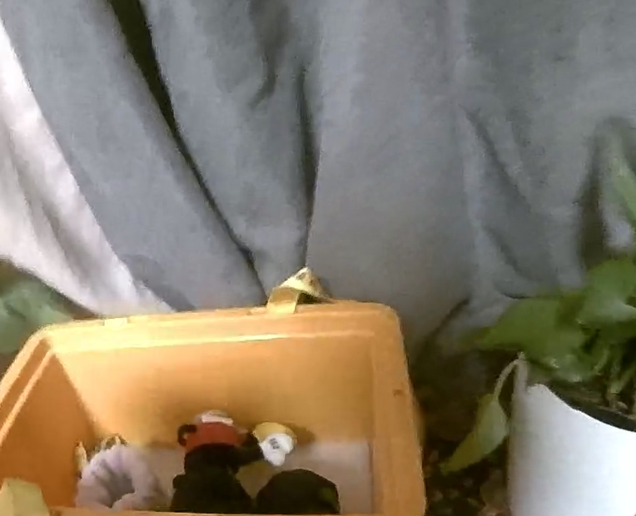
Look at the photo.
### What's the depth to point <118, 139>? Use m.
0.330

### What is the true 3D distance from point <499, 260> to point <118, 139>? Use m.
0.340

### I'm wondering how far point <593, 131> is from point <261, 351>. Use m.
0.280

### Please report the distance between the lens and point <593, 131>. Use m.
0.292

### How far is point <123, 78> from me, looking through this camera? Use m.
0.309

